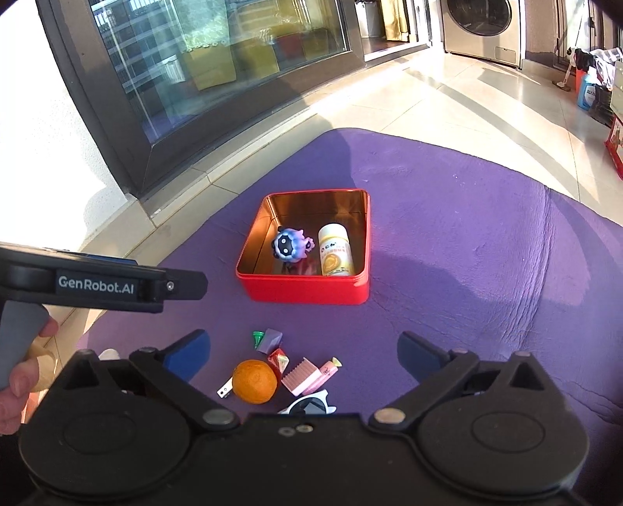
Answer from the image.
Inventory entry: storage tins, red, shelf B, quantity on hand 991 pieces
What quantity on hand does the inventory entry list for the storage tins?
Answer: 991 pieces
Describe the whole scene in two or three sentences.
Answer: A hand-held gripper is held over a purple mat on a sunlit tiled floor beside a large dark-framed window. On the mat are an open container with a few items inside and a small cluster of colorful objects in front of it. A front-loading washing machine and some household items stand in the background.
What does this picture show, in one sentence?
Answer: It shows a view from a hand-held gripper facing small objects and an open container on a mat in a sunny tiled area.
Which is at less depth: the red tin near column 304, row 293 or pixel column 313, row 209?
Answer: The red tin near column 304, row 293
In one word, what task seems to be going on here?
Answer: Tidying
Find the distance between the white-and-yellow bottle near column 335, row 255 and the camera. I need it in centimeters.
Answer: 37.7 cm
